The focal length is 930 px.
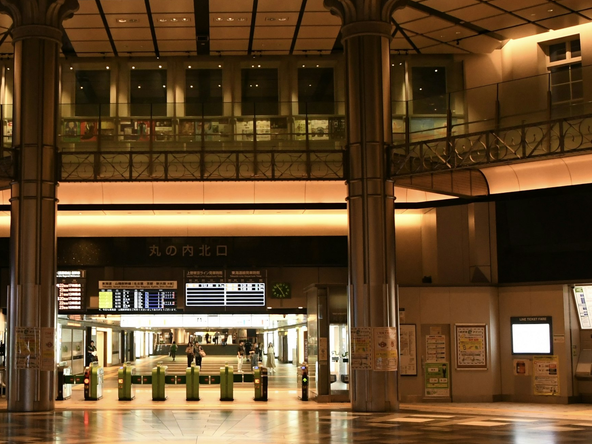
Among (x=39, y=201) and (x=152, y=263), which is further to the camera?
(x=152, y=263)

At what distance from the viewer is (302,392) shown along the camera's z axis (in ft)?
94.7

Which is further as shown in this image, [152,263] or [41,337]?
[152,263]

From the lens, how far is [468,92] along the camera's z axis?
29.2 m

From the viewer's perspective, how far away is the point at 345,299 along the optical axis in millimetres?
27907

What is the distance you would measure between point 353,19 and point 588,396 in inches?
519

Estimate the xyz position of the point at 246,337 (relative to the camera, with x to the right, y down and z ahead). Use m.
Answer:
(-2.18, 5.06, 40.68)

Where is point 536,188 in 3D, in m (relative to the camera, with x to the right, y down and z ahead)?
(7.03, -1.00, 28.34)

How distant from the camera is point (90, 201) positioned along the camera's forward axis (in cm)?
2952

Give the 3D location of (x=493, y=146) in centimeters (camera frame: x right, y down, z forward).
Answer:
(546, -211, 2668)

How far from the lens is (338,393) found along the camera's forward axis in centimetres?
2844

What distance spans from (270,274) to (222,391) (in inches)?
186

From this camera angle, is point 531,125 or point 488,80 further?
point 488,80

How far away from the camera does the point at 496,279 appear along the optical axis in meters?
30.0

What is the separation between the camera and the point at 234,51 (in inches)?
1241

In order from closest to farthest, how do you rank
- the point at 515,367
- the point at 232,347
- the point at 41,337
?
1. the point at 41,337
2. the point at 515,367
3. the point at 232,347

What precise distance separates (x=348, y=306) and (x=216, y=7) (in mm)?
9404

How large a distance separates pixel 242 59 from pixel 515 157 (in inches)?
418

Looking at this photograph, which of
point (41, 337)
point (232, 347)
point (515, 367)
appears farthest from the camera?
point (232, 347)

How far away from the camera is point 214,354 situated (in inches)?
1667

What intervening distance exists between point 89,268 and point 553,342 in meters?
15.0

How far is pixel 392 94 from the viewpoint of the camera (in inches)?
1204

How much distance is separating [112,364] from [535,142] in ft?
76.3
